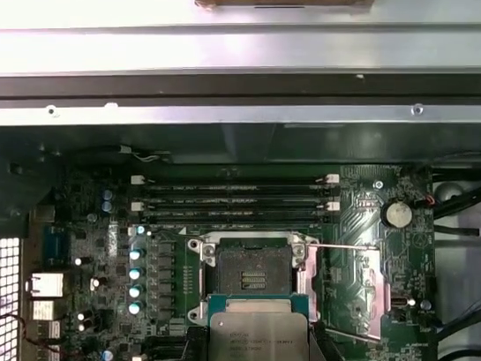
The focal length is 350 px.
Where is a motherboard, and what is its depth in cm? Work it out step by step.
Pixel: (155, 238)
Endpoints: (42, 269), (433, 271)
Size in pixels = sqrt((433 - 42)^2 + (271 - 269)^2) = 391 px
Physical size: about 30.0 cm
Depth = focal length * physical size / size in pixels = 350 * 30.0 / 391 = 26.9 cm
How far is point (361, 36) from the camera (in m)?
0.295
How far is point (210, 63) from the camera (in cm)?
29.5
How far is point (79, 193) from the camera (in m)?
0.280
